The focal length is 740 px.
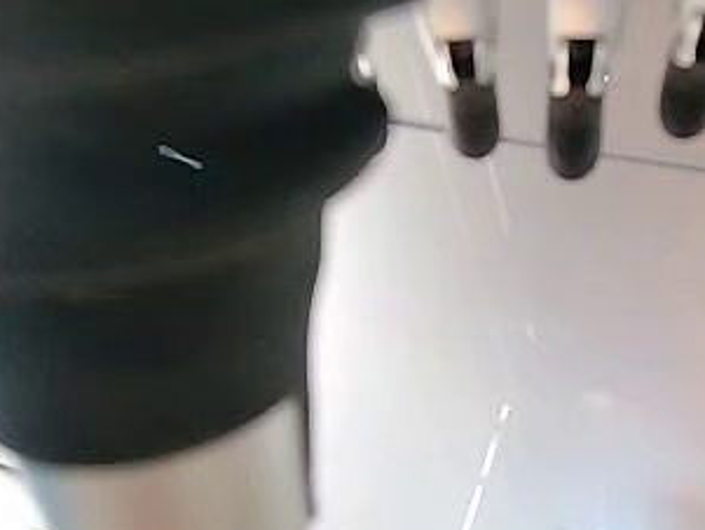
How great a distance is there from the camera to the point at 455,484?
0.540m

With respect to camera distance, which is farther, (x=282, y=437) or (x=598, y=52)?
(x=598, y=52)

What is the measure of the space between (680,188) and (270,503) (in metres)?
0.612

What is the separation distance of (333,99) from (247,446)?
0.032m

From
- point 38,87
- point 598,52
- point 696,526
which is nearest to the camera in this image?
point 38,87

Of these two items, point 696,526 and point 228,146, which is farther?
point 696,526

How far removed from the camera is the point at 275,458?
72mm

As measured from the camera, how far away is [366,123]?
66 millimetres

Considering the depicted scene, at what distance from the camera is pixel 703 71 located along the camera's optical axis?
0.158m

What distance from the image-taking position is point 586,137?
0.603ft

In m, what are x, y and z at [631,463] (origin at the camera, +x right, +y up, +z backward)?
(0.201, -0.143, -0.504)

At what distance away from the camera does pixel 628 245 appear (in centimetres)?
59.5

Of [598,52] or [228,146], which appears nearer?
[228,146]

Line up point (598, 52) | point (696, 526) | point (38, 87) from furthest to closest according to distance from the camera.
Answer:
point (696, 526)
point (598, 52)
point (38, 87)

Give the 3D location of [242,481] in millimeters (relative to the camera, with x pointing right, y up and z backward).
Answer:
(-10, -20, -70)

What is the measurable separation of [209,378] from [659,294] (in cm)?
56.2

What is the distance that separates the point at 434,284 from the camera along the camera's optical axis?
2.085ft

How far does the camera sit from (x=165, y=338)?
0.063 m

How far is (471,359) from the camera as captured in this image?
58.9 cm

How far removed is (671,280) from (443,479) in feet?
0.796

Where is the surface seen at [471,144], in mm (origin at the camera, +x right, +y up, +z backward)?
(30, 30, -188)

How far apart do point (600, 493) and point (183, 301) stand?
1.649 ft

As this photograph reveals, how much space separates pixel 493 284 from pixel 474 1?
19.02 inches
